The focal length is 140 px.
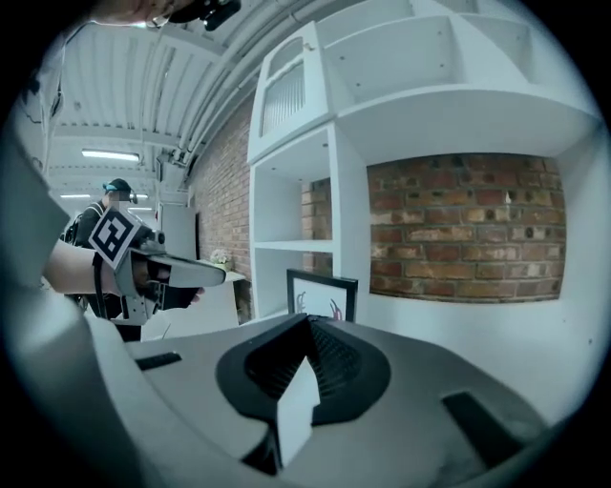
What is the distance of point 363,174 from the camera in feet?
1.231

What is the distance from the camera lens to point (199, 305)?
0.745 metres

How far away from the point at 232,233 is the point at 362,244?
114.1 centimetres

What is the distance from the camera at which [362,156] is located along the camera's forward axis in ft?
1.228

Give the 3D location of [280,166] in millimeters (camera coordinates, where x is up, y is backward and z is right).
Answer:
(227, -407, -77)

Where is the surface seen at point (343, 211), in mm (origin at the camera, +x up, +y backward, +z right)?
(53, -251, 68)

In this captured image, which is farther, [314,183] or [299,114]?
[314,183]

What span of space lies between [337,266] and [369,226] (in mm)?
231

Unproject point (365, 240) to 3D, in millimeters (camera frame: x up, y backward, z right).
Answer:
(0, -366, 158)

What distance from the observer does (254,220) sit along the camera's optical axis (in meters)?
0.412

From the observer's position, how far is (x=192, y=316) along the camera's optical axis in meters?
0.704

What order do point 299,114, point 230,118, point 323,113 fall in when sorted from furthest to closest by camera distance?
point 230,118 → point 299,114 → point 323,113

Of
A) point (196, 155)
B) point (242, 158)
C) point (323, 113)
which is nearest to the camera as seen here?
point (323, 113)

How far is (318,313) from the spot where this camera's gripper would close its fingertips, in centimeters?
18.4

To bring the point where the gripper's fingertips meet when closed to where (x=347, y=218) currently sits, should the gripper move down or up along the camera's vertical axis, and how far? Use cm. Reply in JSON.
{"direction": "up", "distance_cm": 9.5}

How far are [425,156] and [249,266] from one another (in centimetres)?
115.4

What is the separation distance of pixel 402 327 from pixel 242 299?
1150mm

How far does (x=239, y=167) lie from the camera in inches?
42.77

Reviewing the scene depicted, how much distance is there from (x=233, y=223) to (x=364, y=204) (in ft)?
3.633

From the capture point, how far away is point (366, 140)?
297 millimetres

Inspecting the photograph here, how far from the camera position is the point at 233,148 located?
117.2 centimetres

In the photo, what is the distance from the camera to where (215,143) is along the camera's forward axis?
155.5 centimetres

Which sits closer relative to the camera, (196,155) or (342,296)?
(342,296)

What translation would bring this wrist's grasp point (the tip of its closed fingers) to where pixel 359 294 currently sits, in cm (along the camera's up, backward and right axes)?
(-8.2, -23.2, 14.3)

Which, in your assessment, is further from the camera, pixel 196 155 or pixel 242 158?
pixel 196 155

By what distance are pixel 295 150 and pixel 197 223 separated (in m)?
2.414

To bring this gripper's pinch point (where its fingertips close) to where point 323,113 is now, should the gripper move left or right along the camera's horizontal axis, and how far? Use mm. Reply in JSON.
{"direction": "right", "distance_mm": 42}
